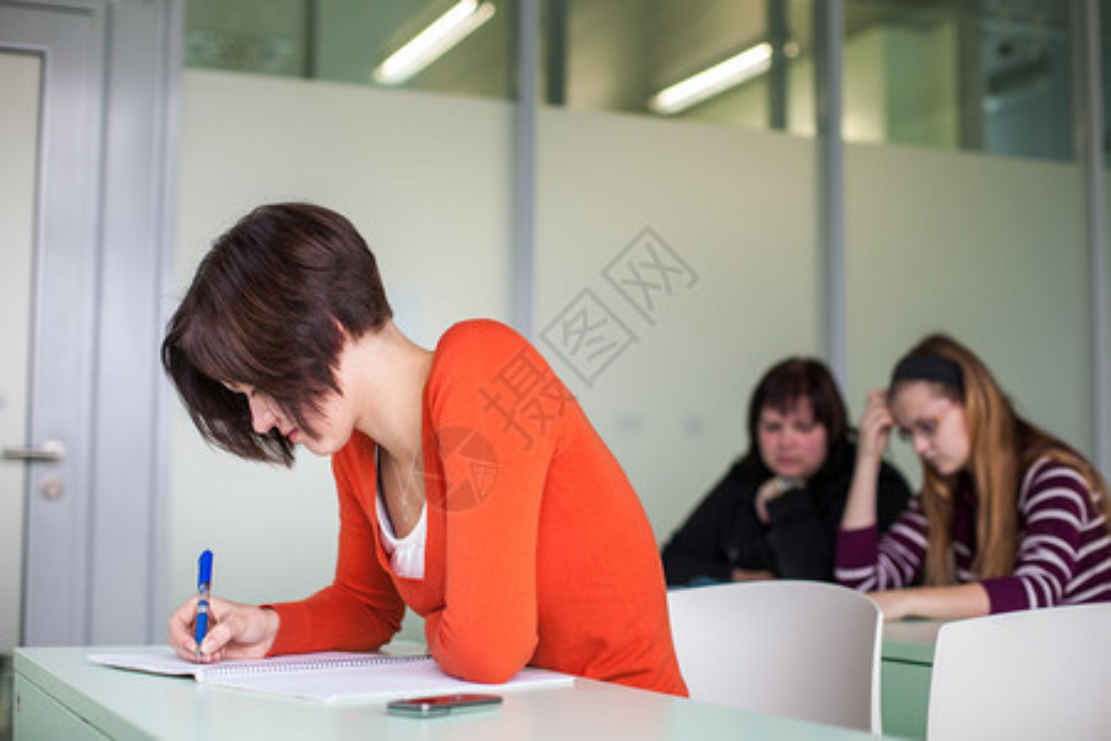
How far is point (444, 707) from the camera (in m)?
1.111
